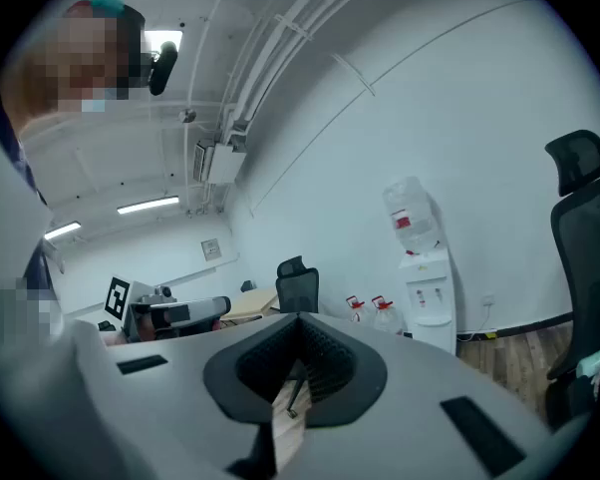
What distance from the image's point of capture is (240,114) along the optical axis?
1.307m

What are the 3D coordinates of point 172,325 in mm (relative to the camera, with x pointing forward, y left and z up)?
(138, 157, -106)

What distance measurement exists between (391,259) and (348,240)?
42.7 cm

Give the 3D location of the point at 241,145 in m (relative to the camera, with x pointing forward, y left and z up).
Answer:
(2.120, 0.948, 1.540)

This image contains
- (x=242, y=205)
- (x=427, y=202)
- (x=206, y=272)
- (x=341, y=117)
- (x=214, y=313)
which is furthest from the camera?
(x=206, y=272)

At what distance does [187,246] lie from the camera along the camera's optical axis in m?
3.379

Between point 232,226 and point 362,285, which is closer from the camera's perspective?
point 362,285

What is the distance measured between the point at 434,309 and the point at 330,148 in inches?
58.96

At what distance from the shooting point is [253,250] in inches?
124.21

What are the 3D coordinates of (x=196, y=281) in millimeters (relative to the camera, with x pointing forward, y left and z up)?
(3350, 2644, -1076)

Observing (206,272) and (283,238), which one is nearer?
(283,238)

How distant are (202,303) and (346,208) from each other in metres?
1.326

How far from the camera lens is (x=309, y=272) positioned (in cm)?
132.1

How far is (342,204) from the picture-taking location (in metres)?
1.336

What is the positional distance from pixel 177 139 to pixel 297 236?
2375 mm

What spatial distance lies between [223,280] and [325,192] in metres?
3.661

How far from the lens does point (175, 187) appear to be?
2.515 meters

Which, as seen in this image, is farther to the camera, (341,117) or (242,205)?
(242,205)

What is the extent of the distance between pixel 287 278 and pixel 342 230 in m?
0.714

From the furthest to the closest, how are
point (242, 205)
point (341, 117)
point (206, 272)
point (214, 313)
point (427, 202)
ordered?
point (206, 272), point (242, 205), point (341, 117), point (427, 202), point (214, 313)

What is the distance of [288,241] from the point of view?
6.917 feet

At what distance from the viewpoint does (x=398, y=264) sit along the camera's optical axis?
106.6 centimetres

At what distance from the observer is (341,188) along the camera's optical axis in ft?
4.269
